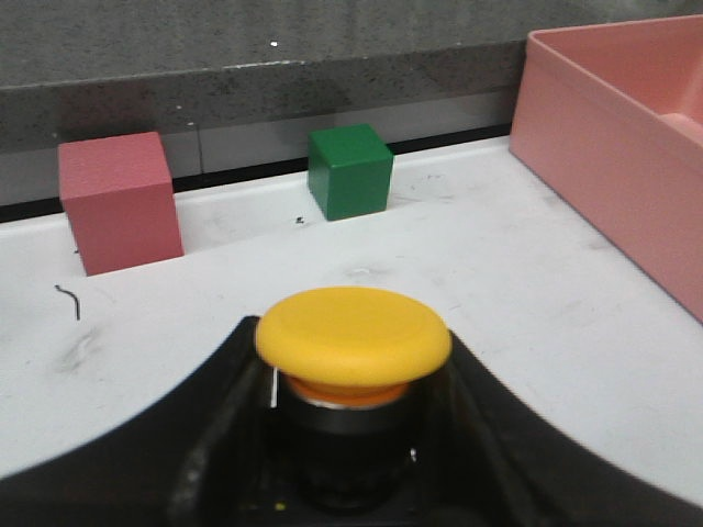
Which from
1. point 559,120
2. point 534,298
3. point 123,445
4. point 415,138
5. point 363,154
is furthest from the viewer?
point 415,138

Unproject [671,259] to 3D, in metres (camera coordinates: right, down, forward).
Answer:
(0.208, 0.013, 0.354)

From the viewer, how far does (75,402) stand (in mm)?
274

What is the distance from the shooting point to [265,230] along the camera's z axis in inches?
15.23

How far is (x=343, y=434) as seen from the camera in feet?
0.319

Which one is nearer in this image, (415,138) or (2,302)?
(2,302)

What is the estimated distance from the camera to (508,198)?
1.436 ft

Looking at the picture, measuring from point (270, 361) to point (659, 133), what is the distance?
32.6 centimetres

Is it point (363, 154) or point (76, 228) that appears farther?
point (363, 154)

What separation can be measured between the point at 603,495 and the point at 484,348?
10.42 inches

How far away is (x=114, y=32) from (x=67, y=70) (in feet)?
0.226

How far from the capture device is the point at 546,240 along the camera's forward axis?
40.0 centimetres

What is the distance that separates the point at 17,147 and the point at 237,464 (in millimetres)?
337

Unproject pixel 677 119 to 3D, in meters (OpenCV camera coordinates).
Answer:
(0.333, -0.123, 0.557)

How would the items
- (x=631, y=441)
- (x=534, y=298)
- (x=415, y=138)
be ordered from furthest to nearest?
1. (x=415, y=138)
2. (x=534, y=298)
3. (x=631, y=441)

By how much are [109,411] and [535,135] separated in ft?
1.208

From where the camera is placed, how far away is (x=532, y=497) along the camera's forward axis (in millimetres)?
64

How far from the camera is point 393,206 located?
0.419 meters

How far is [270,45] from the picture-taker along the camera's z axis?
398mm

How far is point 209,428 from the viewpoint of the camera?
75mm

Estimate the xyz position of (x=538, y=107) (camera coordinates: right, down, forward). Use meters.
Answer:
(0.150, -0.106, 0.437)

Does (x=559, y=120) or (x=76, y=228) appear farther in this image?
(x=559, y=120)

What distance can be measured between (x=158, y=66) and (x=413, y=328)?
31.4 centimetres
